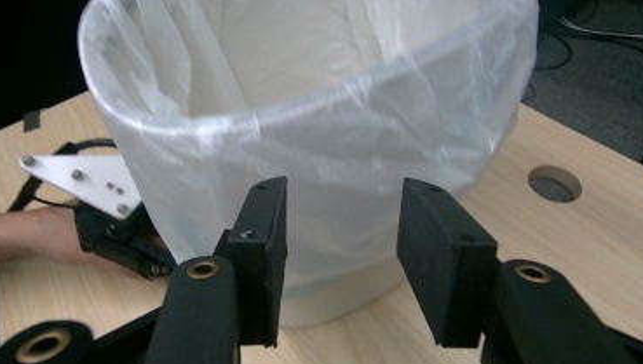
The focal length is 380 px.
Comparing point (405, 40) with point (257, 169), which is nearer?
point (257, 169)

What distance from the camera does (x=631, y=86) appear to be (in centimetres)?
148.6

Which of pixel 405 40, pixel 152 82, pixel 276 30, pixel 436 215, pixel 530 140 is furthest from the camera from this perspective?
pixel 530 140

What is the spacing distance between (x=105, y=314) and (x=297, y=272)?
0.263 m

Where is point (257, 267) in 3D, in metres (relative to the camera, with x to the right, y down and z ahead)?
(-0.012, 0.016, 0.072)

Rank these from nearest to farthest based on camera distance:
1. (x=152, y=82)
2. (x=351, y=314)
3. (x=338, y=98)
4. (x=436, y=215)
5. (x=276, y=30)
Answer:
(x=436, y=215)
(x=338, y=98)
(x=152, y=82)
(x=276, y=30)
(x=351, y=314)

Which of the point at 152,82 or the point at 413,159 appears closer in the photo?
the point at 413,159

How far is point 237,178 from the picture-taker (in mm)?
135

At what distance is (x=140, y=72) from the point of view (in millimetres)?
208

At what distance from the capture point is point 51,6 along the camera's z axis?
989mm

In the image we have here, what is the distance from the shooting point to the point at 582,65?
1.588 m

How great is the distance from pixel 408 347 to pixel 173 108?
0.826 feet

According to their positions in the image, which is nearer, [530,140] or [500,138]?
[500,138]

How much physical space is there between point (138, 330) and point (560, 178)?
1.451 feet

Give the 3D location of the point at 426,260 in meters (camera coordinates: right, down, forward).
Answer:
(0.023, 0.017, 0.085)

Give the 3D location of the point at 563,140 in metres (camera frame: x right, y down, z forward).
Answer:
(0.272, -0.047, 0.434)

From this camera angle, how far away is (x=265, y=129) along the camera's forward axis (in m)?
0.129

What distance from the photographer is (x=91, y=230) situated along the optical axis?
28.2 centimetres

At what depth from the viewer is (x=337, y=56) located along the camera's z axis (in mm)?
333

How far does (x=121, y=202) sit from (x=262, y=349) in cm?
16.5

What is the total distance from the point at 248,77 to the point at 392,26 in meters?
0.122

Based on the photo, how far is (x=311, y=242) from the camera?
0.158 metres

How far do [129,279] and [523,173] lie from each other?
0.417 m
